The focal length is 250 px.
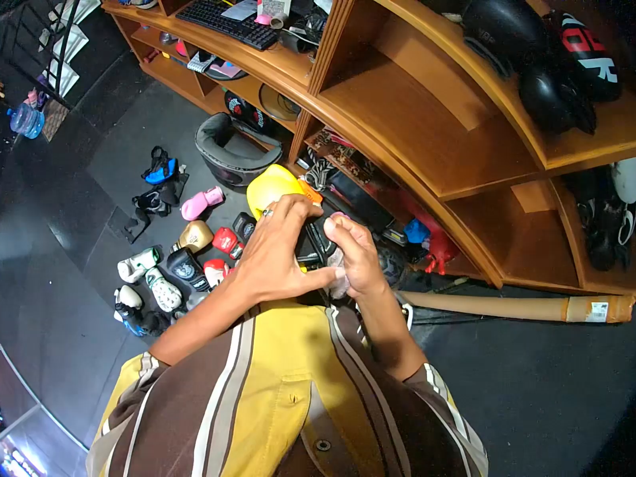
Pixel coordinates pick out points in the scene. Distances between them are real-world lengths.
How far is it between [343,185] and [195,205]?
0.792 metres

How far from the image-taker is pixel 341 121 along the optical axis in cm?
65.3

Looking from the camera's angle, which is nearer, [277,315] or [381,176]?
[277,315]

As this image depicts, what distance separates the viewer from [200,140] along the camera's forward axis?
1.029 metres

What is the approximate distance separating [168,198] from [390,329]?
4.510 ft

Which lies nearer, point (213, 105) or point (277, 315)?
point (277, 315)

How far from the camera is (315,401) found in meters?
0.198

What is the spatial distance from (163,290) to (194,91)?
123.2 centimetres

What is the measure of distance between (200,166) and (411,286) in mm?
1551

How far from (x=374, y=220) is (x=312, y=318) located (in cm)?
105.6

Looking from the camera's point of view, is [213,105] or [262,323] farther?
[213,105]

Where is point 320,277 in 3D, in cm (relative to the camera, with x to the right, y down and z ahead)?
(0.3, 4.6, 28.6)

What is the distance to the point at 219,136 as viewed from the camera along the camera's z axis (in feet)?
3.950

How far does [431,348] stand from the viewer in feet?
3.069

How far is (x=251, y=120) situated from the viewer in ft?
3.874

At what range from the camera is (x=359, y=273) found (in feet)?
1.037

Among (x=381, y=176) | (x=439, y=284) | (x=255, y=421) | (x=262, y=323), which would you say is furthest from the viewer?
(x=439, y=284)

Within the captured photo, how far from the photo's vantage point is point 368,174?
3.229 feet

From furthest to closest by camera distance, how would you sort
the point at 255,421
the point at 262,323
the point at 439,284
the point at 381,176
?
the point at 439,284
the point at 381,176
the point at 262,323
the point at 255,421

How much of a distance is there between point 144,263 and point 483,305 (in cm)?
177.1

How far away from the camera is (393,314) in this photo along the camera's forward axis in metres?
0.340

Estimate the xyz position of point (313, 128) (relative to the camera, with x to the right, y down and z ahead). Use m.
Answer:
(-0.013, -0.481, 0.992)

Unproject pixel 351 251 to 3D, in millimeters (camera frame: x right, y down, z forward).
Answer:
(43, 16, 307)
